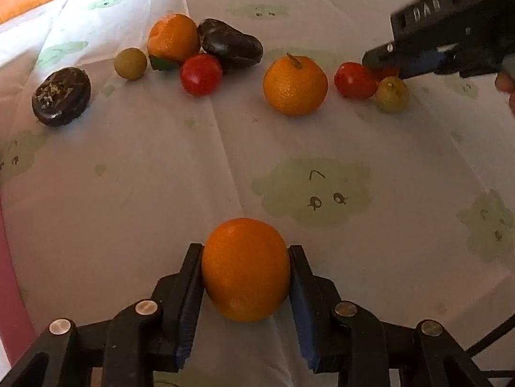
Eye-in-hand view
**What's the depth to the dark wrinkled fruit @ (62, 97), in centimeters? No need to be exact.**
15 centimeters.

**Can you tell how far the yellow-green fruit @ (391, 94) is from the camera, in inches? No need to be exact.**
7 inches from the camera.

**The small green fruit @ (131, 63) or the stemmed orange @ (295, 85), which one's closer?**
Looks like the stemmed orange.

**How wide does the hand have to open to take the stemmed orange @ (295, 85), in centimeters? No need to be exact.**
Around 4 centimeters across.

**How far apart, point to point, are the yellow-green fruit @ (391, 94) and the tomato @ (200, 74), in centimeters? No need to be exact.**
~13 centimeters

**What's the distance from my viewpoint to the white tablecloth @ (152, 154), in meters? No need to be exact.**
0.16 meters, roughly.

